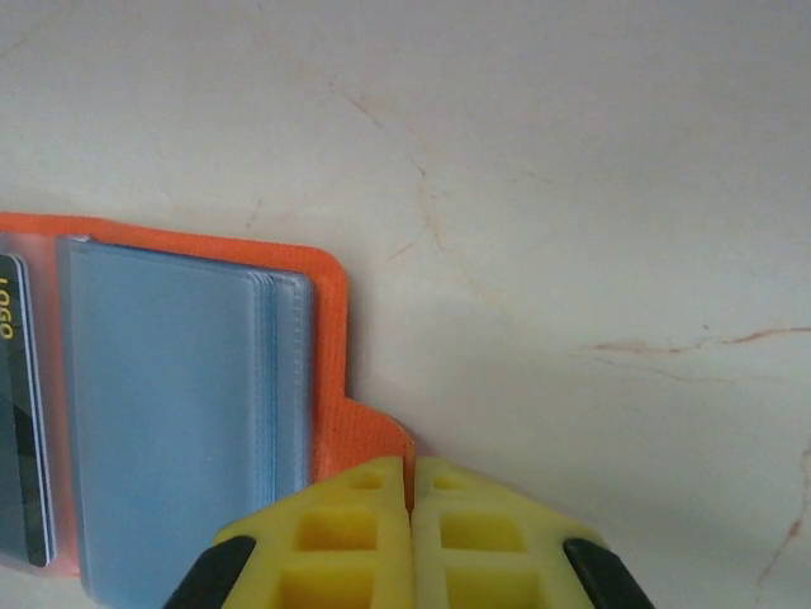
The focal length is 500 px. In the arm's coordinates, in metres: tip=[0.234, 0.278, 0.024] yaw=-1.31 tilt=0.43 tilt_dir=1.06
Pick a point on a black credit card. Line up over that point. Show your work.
Black credit card: pixel (27, 506)
Spot straight below the gripper: (426, 457)
Gap right in the picture ~ -0.104 m
Gap up in the picture ~ -0.025 m
Picture right, in the arm's axes = (cos(yaw), sin(yaw)) = (cos(-1.31), sin(-1.31)) = (0.258, -0.966)
Picture up, in the arm's axes = (-sin(yaw), cos(yaw)) = (0.966, 0.258)
Move = gap right * picture right + gap up * picture up = -0.104 * (0.258, -0.966) + (-0.025) * (0.966, 0.258) = (-0.051, 0.094) m
Target = tip + move = (0.234, 0.278) + (-0.051, 0.094) = (0.183, 0.372) m
Length of the move = sqrt((-0.051)**2 + 0.094**2) = 0.107 m
Lined up to begin with (within 0.02 m)? 0.107 >= 0.02, so no
